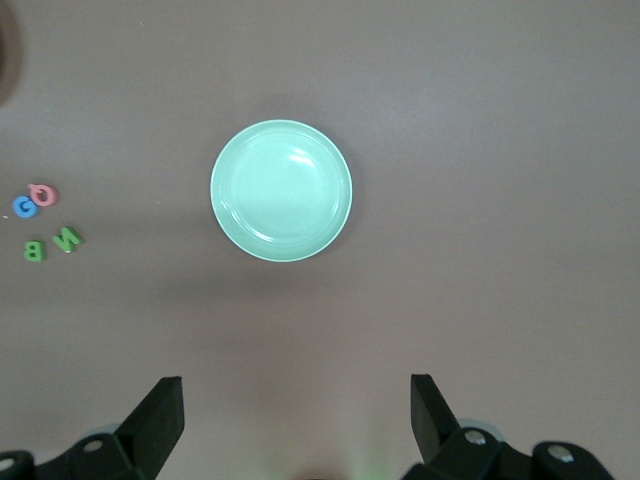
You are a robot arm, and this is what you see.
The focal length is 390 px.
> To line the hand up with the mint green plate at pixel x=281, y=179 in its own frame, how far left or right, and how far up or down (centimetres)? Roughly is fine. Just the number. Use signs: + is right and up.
(-4, 10)
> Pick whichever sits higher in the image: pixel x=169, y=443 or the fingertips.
The fingertips.
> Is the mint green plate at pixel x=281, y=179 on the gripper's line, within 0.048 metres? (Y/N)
N.
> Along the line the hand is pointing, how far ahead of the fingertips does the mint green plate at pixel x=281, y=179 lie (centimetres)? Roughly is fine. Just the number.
41
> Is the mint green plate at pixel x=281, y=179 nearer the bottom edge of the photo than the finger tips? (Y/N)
N.
